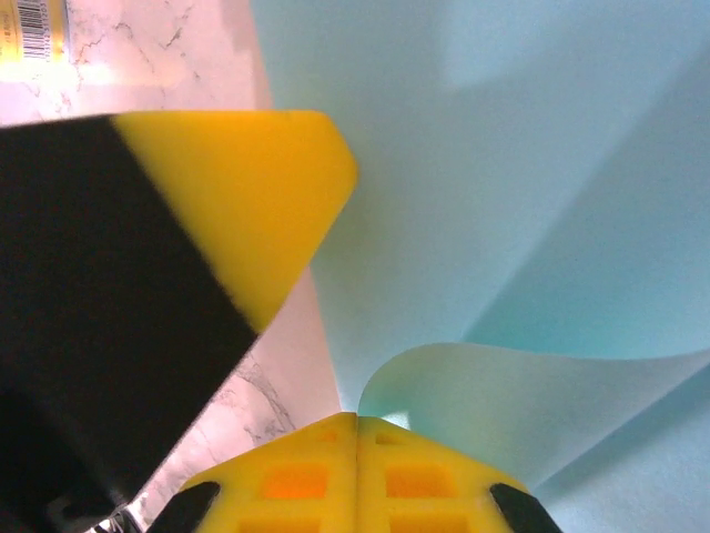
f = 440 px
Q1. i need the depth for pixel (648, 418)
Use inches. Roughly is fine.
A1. That's 3 inches.

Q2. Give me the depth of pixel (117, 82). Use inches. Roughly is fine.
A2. That's 7 inches.

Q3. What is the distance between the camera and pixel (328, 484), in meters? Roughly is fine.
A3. It's 0.06 meters away.

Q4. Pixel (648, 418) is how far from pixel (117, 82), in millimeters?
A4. Just about 214 millimeters.

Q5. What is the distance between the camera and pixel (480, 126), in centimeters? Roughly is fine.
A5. Approximately 8 centimeters.

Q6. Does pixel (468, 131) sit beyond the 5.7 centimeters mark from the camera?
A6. yes

